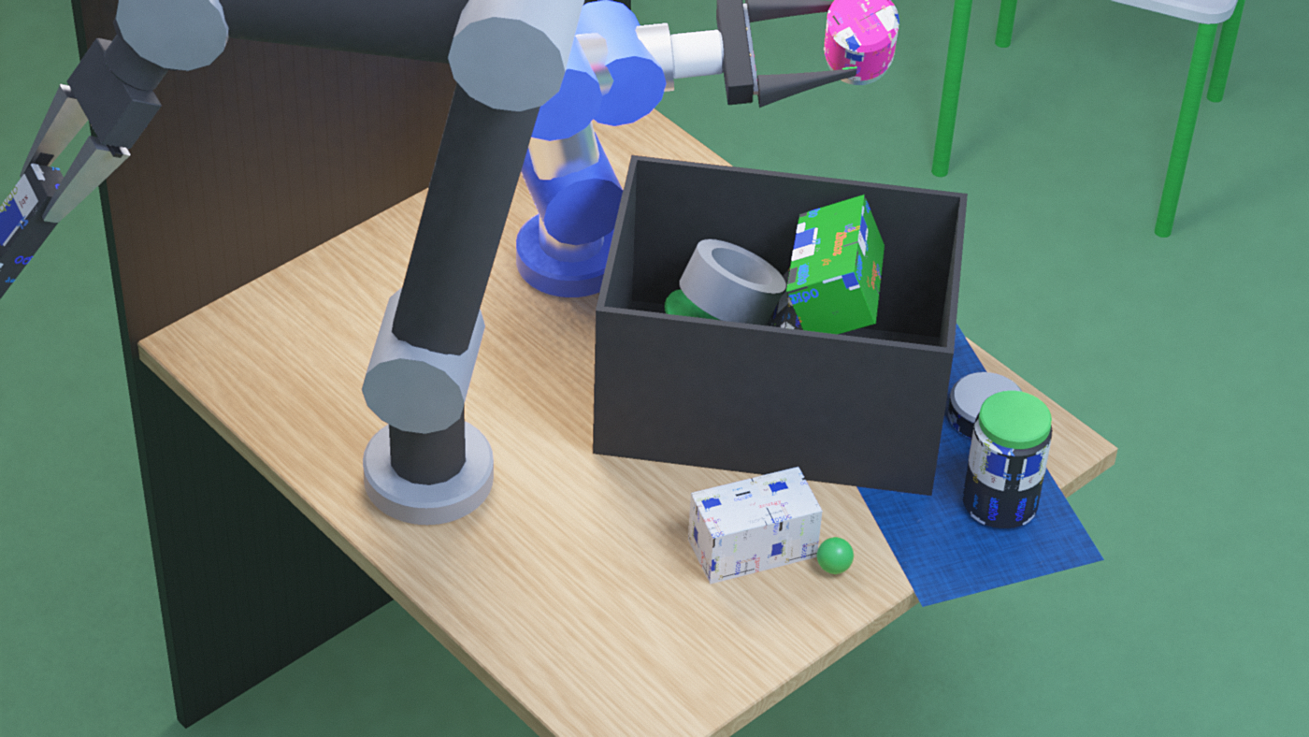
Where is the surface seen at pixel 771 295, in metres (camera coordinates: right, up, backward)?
(0.131, 0.082, -2.999)

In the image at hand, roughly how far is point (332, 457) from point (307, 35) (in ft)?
1.958

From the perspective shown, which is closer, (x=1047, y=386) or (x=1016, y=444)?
(x=1016, y=444)

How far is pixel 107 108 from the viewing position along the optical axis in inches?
105.18

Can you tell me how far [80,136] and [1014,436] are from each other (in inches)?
84.70

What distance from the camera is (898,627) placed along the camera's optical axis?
3.774 m

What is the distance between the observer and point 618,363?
9.526 feet

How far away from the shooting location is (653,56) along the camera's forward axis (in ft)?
10.112

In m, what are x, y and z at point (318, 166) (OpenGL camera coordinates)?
(-0.394, 0.236, -3.159)

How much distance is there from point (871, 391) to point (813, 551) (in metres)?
0.184

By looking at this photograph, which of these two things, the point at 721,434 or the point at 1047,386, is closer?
the point at 721,434

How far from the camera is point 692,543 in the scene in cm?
290.8

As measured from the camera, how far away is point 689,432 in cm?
296.2

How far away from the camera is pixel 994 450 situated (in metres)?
2.864

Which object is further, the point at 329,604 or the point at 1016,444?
the point at 329,604

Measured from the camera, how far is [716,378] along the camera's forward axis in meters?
2.898

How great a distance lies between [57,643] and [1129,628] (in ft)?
4.895
